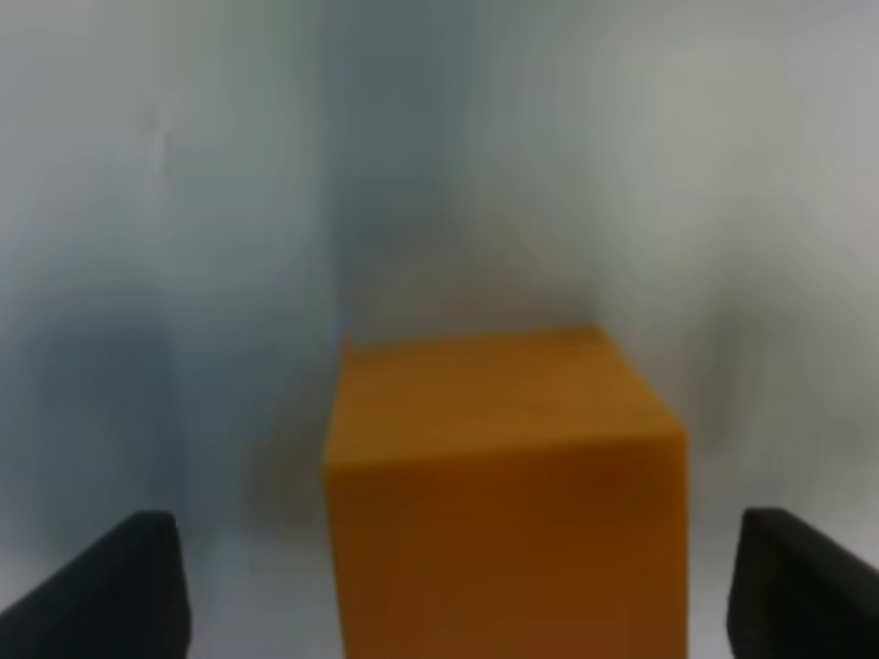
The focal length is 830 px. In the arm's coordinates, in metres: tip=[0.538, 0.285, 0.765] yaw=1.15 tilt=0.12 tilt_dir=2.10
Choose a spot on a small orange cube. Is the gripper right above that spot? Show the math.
Small orange cube: at (503, 481)
Where the gripper would land: (470, 537)
Error right in the picture ~ 0.001 m
Error up in the picture ~ 0.022 m
Picture right, in the arm's axes = (cos(yaw), sin(yaw)) = (cos(1.15), sin(1.15)) = (0.408, 0.913)
Picture up, in the arm's axes = (-sin(yaw), cos(yaw)) = (-0.913, 0.408)
Move = error right * picture right + error up * picture up = 0.001 * (0.408, 0.913) + 0.022 * (-0.913, 0.408) = (-0.020, 0.010) m
Goal = tip + move = (0.538, 0.285) + (-0.020, 0.010) = (0.518, 0.295) m
Length of the move = sqrt((-0.020)**2 + 0.010**2) = 0.022 m
Lined up (within 0.02 m)? 0.022 >= 0.02, so no
